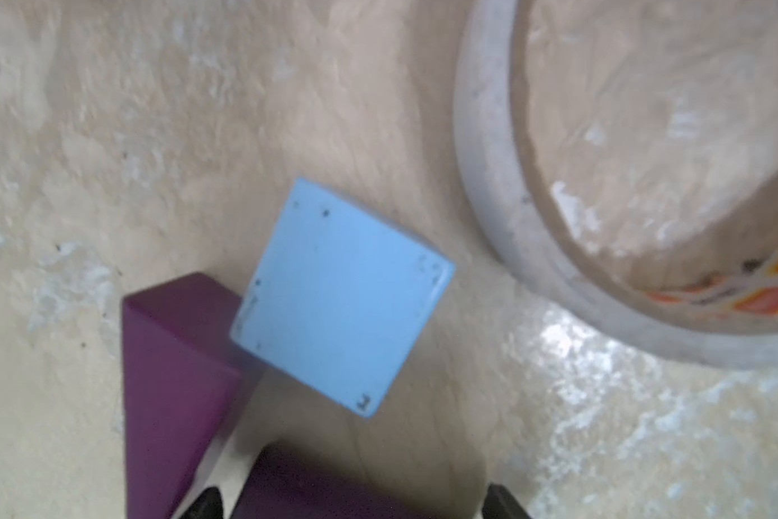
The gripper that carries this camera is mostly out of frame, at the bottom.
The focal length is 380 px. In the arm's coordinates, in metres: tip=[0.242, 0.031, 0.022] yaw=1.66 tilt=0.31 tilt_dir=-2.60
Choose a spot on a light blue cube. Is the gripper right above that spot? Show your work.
Light blue cube: pixel (340, 292)
Spot straight below the gripper: (355, 516)
Offset right in the picture: about 0.000 m
Offset up in the picture: about 0.056 m
Picture right, in the arm's axes = (cos(yaw), sin(yaw)) = (cos(1.66), sin(1.66)) = (-0.089, 0.996)
Picture up, in the arm's axes = (-sin(yaw), cos(yaw)) = (-0.996, -0.089)
Move = offset right * picture right + offset up * picture up = 0.000 * (-0.089, 0.996) + 0.056 * (-0.996, -0.089) = (-0.056, -0.005) m
Goal = tip + move = (0.242, 0.031) + (-0.056, -0.005) = (0.186, 0.026) m
Length of the move = sqrt((-0.056)^2 + (-0.005)^2) = 0.056 m
Lined up (within 0.02 m)? 0.056 >= 0.02, so no
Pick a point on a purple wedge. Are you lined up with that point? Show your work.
Purple wedge: pixel (170, 386)
Spot straight below the gripper: (355, 516)
Offset right in the picture: about -0.033 m
Offset up in the picture: about 0.039 m
Picture right, in the arm's axes = (cos(yaw), sin(yaw)) = (cos(1.66), sin(1.66)) = (-0.089, 0.996)
Picture up, in the arm's axes = (-sin(yaw), cos(yaw)) = (-0.996, -0.089)
Move = offset right * picture right + offset up * picture up = -0.033 * (-0.089, 0.996) + 0.039 * (-0.996, -0.089) = (-0.036, -0.036) m
Goal = tip + move = (0.242, 0.031) + (-0.036, -0.036) = (0.206, -0.005) m
Length of the move = sqrt((-0.036)^2 + (-0.036)^2) = 0.051 m
Lined up (within 0.02 m)? 0.051 >= 0.02, so no
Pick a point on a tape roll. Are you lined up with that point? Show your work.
Tape roll: pixel (695, 170)
Spot straight below the gripper: (355, 516)
Offset right in the picture: about 0.070 m
Offset up in the picture: about 0.078 m
Picture right, in the arm's axes = (cos(yaw), sin(yaw)) = (cos(1.66), sin(1.66)) = (-0.089, 0.996)
Picture up, in the arm's axes = (-sin(yaw), cos(yaw)) = (-0.996, -0.089)
Move = offset right * picture right + offset up * picture up = 0.070 * (-0.089, 0.996) + 0.078 * (-0.996, -0.089) = (-0.084, 0.063) m
Goal = tip + move = (0.242, 0.031) + (-0.084, 0.063) = (0.158, 0.094) m
Length of the move = sqrt((-0.084)^2 + 0.063^2) = 0.105 m
Lined up (within 0.02 m)? 0.105 >= 0.02, so no
